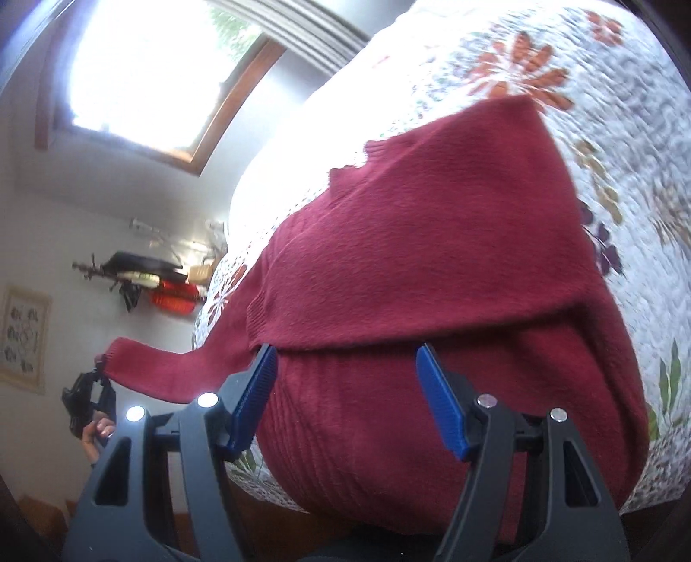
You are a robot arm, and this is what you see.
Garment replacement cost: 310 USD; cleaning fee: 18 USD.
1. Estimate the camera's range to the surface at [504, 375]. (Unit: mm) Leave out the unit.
136
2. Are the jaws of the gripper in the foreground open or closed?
The jaws of the gripper are open.
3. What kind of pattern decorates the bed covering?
A floral and leaf pattern
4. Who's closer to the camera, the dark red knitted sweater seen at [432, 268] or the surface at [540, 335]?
surface at [540, 335]
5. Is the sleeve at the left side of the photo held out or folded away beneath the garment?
The sleeve is held out to the left.
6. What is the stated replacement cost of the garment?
310 USD
